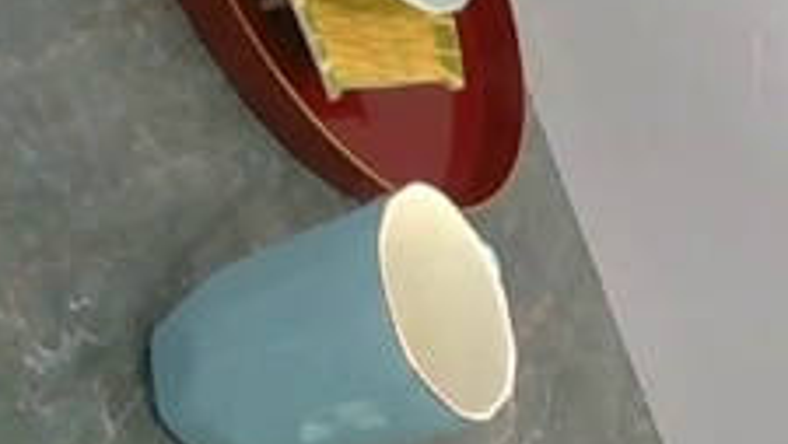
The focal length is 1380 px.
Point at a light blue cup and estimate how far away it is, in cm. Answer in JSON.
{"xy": [344, 340], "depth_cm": 43.3}
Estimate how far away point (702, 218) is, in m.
0.90
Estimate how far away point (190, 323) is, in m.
0.47
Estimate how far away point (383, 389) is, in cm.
43.5
